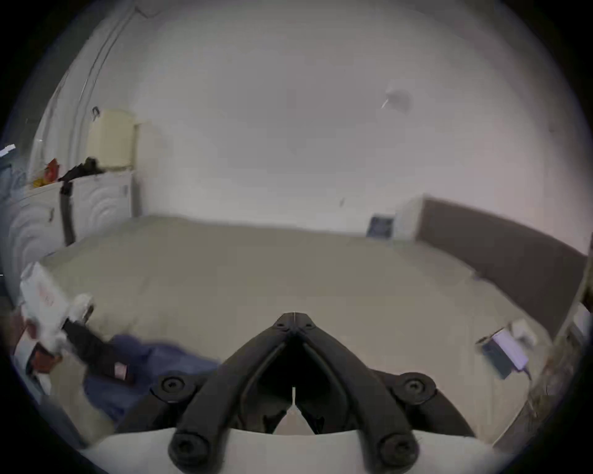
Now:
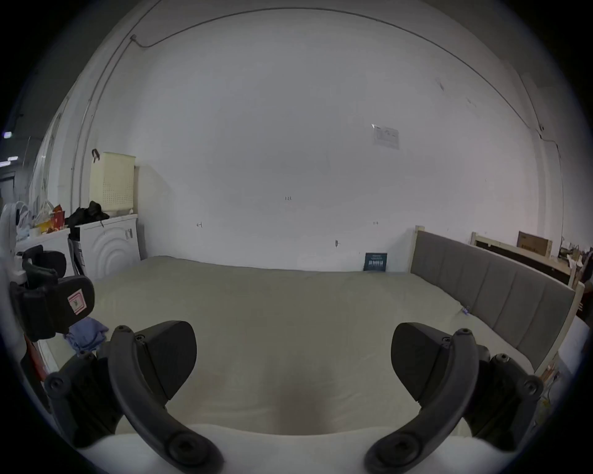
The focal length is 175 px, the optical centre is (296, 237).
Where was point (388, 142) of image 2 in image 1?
[397, 109]
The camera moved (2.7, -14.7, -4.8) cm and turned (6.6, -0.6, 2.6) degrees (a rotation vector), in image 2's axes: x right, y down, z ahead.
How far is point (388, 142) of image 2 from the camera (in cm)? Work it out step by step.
Match in image 1: (397, 109)
Lens distortion: too large to triangulate
Depth by eye ≈ 102.9 cm
